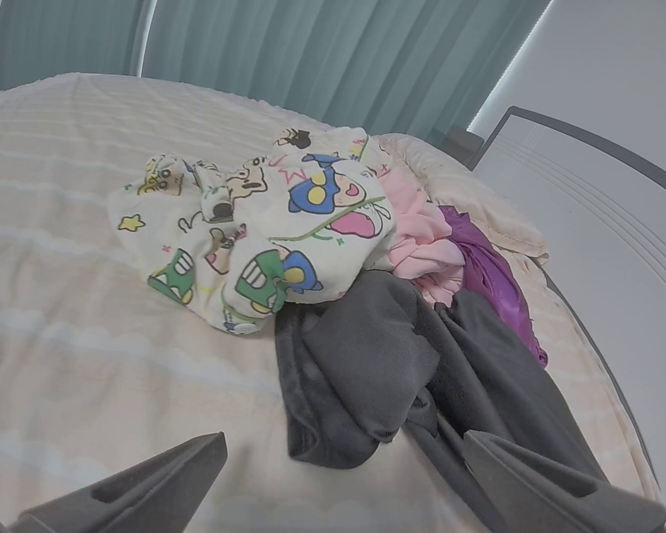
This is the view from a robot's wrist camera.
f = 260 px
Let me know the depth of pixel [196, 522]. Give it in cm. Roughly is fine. Roughly 8 centimeters from the viewpoint.
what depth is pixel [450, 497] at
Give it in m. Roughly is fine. Close to 0.12 meters.
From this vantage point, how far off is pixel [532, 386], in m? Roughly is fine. That's 0.13 meters.
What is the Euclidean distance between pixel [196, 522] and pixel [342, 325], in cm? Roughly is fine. I get 14 centimeters.
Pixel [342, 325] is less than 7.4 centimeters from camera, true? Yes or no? no
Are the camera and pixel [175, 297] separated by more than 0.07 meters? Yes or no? yes
